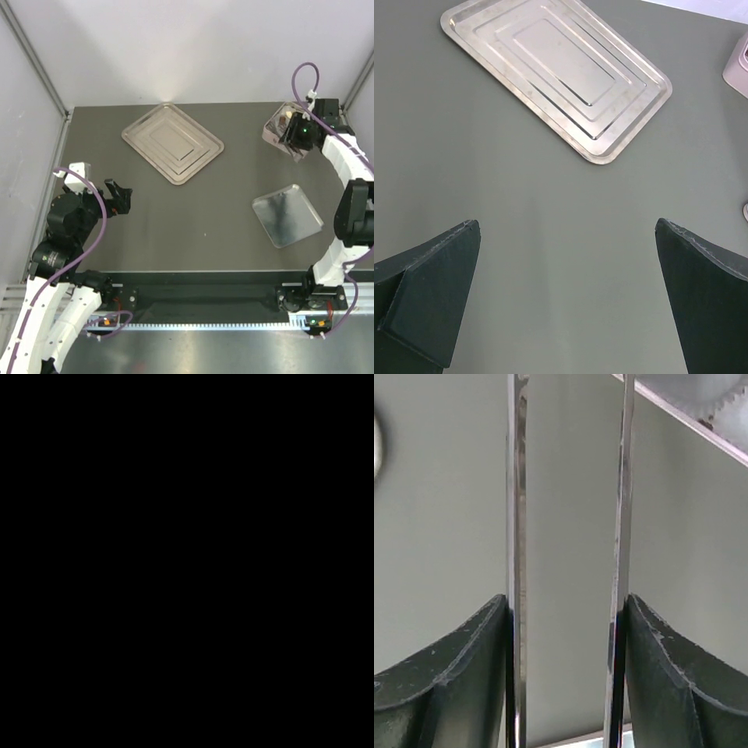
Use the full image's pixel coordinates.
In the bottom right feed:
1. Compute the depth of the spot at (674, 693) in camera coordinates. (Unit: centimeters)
Around 7.5 cm.
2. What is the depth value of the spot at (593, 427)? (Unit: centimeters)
The depth is 26.8 cm.
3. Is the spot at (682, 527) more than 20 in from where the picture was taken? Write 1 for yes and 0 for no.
0
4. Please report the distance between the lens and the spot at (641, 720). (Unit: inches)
4.2 in.
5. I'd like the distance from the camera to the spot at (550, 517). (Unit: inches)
The camera is 11.4 in from the spot at (550, 517).
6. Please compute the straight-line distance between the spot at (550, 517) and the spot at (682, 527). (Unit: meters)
roughly 0.085 m
